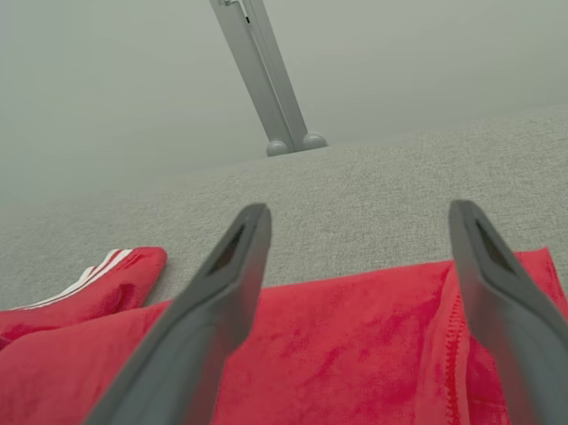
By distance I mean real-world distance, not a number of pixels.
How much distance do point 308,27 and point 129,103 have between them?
346mm

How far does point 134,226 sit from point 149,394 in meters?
0.357

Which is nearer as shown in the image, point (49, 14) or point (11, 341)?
point (11, 341)

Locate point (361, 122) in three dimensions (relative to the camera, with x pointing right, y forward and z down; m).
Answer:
(0.125, 0.701, -0.145)

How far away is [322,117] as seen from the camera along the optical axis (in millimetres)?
713

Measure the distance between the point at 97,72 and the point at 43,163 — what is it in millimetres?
260

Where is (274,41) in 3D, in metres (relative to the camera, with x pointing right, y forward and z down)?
(-0.012, 0.656, -0.256)

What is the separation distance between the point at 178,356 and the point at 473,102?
66.3 centimetres

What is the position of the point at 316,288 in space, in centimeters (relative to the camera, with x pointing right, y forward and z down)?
(1.6, 21.2, 3.5)

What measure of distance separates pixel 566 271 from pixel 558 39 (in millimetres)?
485

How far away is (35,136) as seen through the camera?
88.6 cm

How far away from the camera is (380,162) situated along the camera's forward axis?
364 millimetres

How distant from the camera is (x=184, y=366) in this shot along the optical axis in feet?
0.232

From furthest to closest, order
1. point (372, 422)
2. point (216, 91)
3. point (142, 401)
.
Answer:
point (216, 91), point (372, 422), point (142, 401)

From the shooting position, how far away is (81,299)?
0.955ft

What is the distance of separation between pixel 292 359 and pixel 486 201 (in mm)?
161

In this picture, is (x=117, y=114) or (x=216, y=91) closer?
(x=216, y=91)

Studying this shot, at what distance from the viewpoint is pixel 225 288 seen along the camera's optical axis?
84mm

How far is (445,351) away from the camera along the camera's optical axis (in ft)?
0.523

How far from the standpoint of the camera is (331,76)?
0.667m

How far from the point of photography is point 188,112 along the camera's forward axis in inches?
30.36

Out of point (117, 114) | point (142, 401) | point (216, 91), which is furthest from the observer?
point (117, 114)

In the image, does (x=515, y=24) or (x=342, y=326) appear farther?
(x=515, y=24)
